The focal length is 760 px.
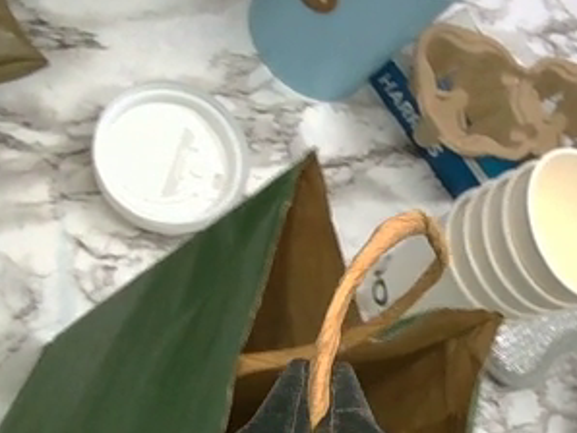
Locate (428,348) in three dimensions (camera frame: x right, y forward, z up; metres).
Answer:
(0.044, 0.234, -0.042)

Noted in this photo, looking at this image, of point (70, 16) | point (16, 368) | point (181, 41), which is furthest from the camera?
point (181, 41)

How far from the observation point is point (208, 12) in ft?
1.834

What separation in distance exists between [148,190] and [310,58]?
6.19 inches

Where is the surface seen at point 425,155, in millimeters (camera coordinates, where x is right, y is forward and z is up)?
(110, 610, 48)

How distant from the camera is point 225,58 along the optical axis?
21.73 inches

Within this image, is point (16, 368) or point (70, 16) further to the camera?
point (70, 16)

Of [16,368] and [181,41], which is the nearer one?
[16,368]

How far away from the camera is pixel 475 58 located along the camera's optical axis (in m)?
0.576

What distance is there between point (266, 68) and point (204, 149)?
10.8 cm

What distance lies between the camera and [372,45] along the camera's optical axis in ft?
1.713

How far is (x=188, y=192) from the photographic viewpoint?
47.4cm

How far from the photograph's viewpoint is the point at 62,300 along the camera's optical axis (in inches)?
17.19

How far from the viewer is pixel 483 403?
0.554 metres

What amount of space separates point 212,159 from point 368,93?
173mm

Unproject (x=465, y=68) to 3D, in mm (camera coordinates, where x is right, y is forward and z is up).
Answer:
(136, 581, 112)

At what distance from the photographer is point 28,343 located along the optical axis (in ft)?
1.375

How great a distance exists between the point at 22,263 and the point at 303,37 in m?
0.237

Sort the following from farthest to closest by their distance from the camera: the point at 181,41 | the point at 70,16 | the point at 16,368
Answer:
1. the point at 181,41
2. the point at 70,16
3. the point at 16,368

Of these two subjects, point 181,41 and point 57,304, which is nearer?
point 57,304

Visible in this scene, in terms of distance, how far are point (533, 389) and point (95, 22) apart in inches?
16.46

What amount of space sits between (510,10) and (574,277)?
405mm

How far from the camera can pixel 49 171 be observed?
1.512ft
